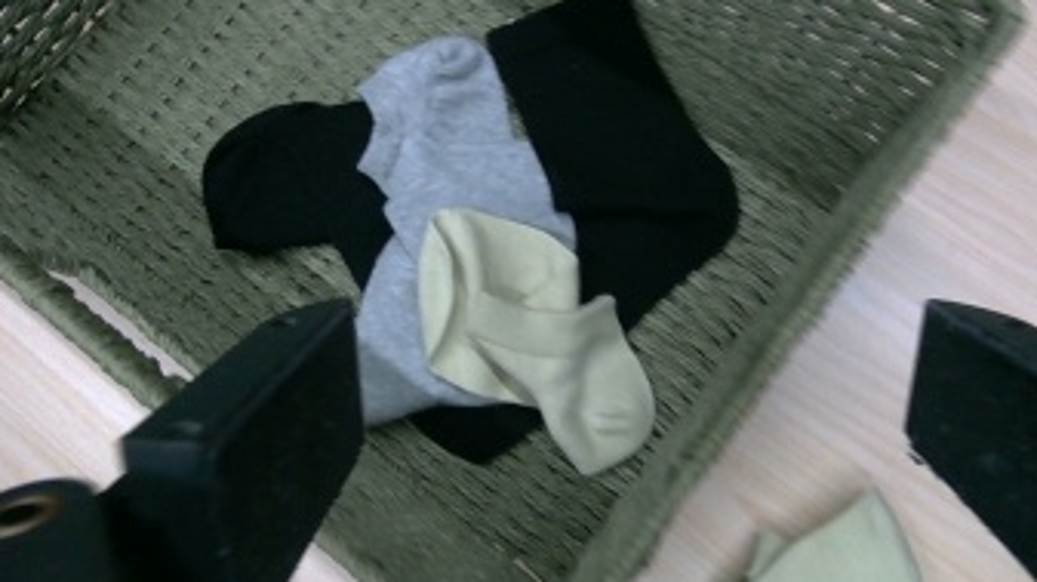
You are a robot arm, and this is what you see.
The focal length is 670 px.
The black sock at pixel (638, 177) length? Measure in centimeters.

The physical length of the black sock at pixel (638, 177) comes to roughly 14.9cm.

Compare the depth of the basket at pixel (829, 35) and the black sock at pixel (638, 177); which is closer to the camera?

Between the basket at pixel (829, 35) and the black sock at pixel (638, 177), the lens is nearest to the basket.

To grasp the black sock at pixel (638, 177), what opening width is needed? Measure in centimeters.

Side to side, the width of the black sock at pixel (638, 177) is about 7.3cm.

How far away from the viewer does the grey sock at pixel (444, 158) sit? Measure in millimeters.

The z-distance from the camera to the grey sock at pixel (444, 158) is 311mm.

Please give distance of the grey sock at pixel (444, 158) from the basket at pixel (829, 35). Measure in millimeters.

Straight-line distance, the grey sock at pixel (444, 158) to the basket at pixel (829, 35): 173mm.

